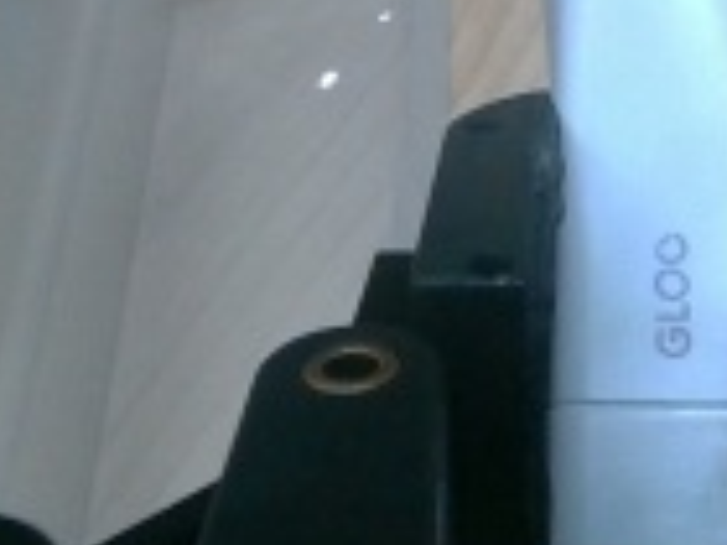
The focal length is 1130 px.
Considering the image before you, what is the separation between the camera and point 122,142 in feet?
0.817

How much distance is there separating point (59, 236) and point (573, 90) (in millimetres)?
155

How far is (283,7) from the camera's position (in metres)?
0.256

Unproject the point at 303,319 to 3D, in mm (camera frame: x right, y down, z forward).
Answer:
(-10, 8, 215)

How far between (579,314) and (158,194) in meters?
0.165

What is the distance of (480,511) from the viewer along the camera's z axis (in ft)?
0.270

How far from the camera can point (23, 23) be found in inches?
7.79

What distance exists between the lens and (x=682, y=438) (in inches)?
3.43

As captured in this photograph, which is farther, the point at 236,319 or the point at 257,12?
the point at 257,12

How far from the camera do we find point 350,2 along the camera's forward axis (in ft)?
0.817

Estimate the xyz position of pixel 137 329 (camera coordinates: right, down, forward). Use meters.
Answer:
(-0.042, 0.010, 0.230)

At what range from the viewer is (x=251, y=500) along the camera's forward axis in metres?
0.064

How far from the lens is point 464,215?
0.277 feet

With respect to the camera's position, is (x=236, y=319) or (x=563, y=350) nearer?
(x=563, y=350)

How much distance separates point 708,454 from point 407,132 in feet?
0.480

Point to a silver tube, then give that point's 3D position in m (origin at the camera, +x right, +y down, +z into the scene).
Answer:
(651, 54), at (0.025, -0.019, 0.095)

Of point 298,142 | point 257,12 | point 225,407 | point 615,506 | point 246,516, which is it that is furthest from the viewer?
point 257,12

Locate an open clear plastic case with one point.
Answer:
(106, 179)

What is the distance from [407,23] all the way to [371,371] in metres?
0.175
